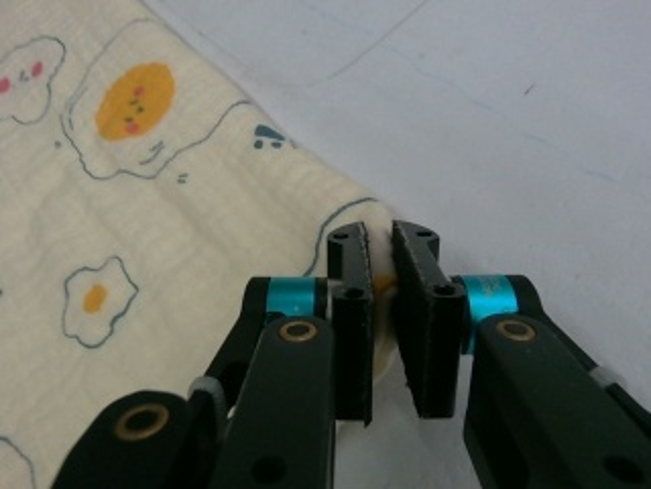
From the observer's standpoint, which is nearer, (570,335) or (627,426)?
(627,426)

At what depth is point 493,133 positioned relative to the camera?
0.428ft

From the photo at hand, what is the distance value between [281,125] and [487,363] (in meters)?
0.114

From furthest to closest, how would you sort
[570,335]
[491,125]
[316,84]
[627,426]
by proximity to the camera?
[316,84], [491,125], [570,335], [627,426]

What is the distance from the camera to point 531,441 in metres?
0.051

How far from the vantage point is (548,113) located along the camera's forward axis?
128 millimetres

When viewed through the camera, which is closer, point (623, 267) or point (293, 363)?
point (293, 363)

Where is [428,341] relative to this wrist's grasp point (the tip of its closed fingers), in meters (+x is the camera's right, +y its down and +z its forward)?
(0.007, 0.011, -0.035)

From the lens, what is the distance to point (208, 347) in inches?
4.70

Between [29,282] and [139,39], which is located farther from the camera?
[139,39]

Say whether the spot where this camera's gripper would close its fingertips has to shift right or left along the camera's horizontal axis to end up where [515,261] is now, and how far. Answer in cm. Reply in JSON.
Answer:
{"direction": "right", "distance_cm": 3.9}

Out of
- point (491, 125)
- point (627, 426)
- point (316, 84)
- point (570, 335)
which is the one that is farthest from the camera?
point (316, 84)

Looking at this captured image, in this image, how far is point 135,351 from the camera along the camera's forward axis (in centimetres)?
13.0

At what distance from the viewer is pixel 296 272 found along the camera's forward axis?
4.59 inches

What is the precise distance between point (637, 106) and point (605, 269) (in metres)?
0.050

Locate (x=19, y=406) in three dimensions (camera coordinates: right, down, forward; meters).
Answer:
(-0.091, 0.048, 0.132)

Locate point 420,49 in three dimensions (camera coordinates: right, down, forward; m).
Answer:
(0.033, -0.067, 0.151)

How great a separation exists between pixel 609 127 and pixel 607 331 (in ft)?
0.189

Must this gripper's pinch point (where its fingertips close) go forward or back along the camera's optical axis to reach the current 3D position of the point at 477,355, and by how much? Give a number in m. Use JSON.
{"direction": "back", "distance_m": 0.042}

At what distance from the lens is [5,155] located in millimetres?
198

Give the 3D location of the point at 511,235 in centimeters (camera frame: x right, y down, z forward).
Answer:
(5.0, -0.2, 11.7)

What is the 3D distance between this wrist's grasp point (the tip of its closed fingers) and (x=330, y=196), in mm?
23

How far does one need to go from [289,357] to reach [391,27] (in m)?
0.138

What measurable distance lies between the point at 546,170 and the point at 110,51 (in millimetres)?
189

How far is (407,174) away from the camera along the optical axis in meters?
0.133

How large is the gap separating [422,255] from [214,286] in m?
0.067

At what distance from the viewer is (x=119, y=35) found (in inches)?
8.00
